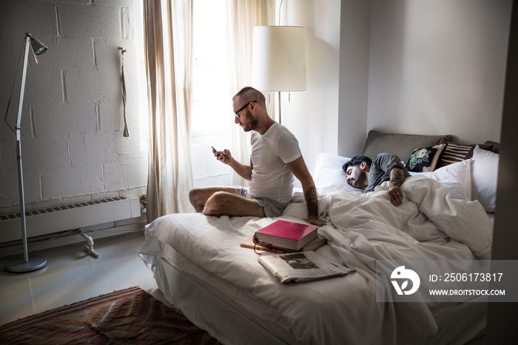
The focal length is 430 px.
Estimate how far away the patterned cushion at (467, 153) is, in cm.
285.0
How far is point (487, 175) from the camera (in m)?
2.537
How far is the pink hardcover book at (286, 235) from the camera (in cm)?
200.8
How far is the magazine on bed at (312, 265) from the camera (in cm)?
175.3
